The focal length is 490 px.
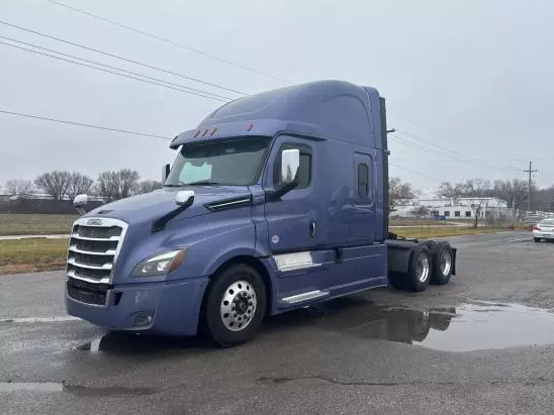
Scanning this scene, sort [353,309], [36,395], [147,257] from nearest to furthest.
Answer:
[36,395] < [147,257] < [353,309]

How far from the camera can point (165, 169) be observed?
25.4 feet

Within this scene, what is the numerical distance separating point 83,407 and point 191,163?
367 centimetres

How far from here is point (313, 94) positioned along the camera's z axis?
23.8 ft

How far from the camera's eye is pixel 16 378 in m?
4.79

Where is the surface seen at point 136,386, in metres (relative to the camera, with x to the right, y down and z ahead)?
(-1.30, 1.67, 4.57)

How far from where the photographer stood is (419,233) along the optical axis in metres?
35.6

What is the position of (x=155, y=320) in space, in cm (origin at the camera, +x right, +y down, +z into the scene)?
(-130, 121, 523)

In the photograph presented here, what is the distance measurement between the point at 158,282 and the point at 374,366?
2.43 metres

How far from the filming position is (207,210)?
5612 mm

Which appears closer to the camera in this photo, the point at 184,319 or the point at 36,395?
the point at 36,395

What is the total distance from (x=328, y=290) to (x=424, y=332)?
1.45 meters

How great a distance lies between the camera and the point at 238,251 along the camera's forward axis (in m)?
5.72

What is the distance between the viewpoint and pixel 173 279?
17.2ft

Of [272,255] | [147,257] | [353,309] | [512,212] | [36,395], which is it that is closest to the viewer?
[36,395]

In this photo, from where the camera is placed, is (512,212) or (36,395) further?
(512,212)

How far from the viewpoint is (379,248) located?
844 centimetres

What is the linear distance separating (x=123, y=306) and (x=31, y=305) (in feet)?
14.3

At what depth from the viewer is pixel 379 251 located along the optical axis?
332 inches

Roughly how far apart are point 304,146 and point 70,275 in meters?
3.41

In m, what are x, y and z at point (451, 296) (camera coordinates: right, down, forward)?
(3.37, 1.72, 9.40)

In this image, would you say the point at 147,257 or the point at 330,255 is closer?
the point at 147,257

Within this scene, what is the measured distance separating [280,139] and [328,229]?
1569 mm
